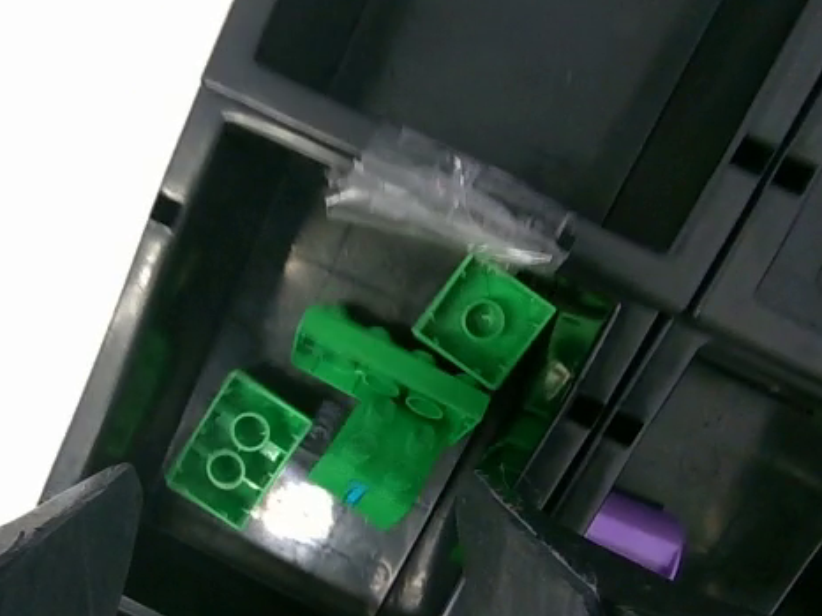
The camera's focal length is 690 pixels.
The purple lego located at [632, 528] would end up on which side, left or right, if the picture were turned through 180°?

left

Explaining to a person looking back at the camera: is the green brick located at [247, 435] on their left or right relative to the purple lego located at [632, 528]?

right

